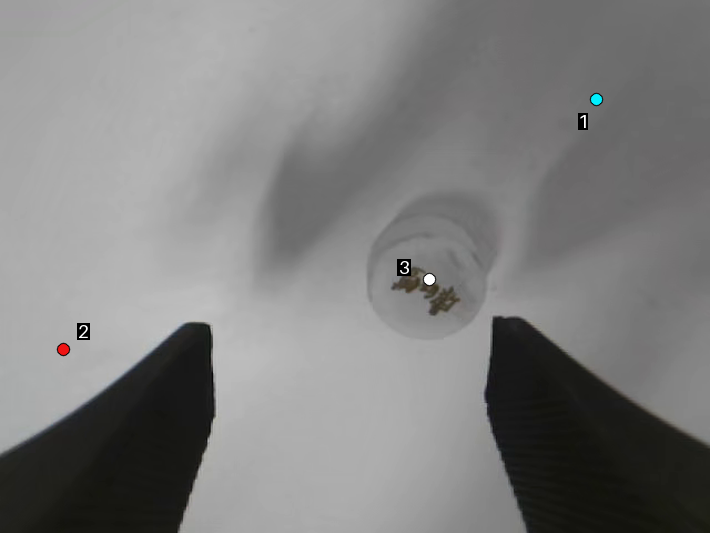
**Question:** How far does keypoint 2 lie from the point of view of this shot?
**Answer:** 15.5 centimeters

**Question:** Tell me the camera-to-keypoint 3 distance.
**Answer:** 11.8 centimeters

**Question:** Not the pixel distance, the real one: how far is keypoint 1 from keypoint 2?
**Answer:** 15.1 centimeters

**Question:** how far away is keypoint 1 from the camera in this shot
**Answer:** 11.5 centimeters

